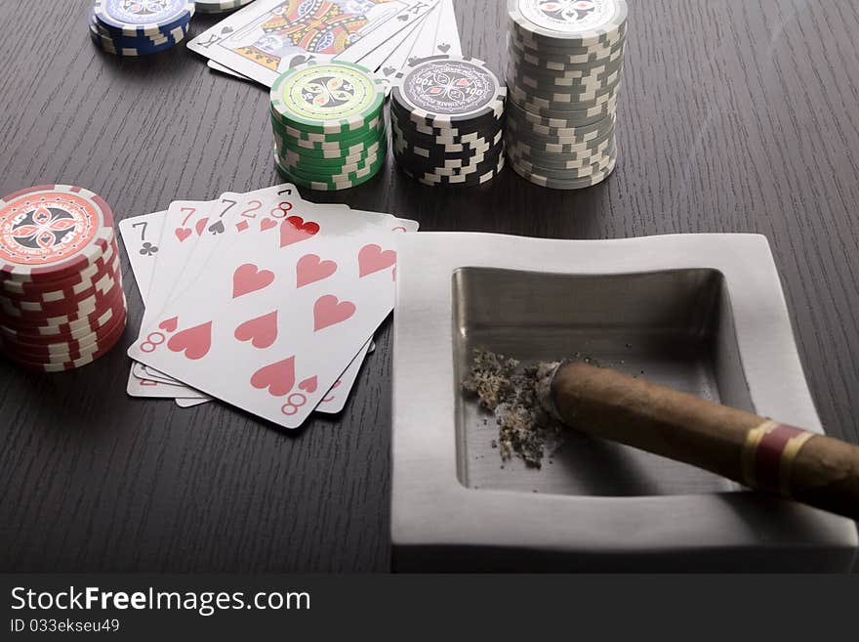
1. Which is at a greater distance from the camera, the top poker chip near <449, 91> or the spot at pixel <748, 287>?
top poker chip near <449, 91>
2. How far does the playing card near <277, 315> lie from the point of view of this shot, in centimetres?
52.4
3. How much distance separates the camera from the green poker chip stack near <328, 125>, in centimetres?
54.8
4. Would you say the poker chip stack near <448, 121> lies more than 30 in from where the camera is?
Nope
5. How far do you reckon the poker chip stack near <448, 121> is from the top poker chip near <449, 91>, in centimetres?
1.7
